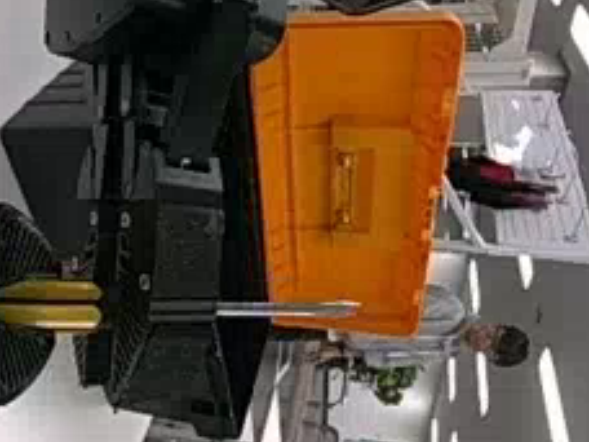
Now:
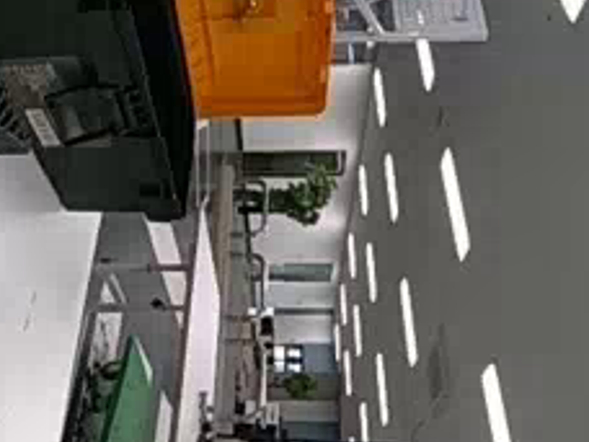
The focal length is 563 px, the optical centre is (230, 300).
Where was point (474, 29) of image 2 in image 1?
[586, 252]
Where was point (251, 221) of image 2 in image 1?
[331, 389]
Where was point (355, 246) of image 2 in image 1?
[438, 433]
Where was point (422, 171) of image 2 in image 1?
[516, 367]
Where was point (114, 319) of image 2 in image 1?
out of view
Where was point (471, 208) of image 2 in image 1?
[572, 414]
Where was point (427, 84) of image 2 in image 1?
[525, 282]
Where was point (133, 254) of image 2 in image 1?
hidden
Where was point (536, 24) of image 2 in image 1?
out of view
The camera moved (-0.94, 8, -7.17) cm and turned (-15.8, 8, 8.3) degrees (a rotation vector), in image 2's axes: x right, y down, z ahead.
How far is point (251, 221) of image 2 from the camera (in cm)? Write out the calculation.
Same point in image 1: (331, 389)
Lens distortion: small
Corrected for the turn = (331, 389) rotated by (15.8, -8, -8.3) degrees = (251, 223)
Parallax in y = 223 − 221 = 2 px, too small to triangulate
Depth ≈ 972.0 cm
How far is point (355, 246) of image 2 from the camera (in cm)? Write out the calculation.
Same point in image 1: (438, 433)
Lens distortion: small
Corrected for the turn = (438, 433) rotated by (15.8, -8, -8.3) degrees = (354, 250)
Parallax in y = 250 − 246 = 4 px, too small to triangulate
Depth ≈ 971.6 cm
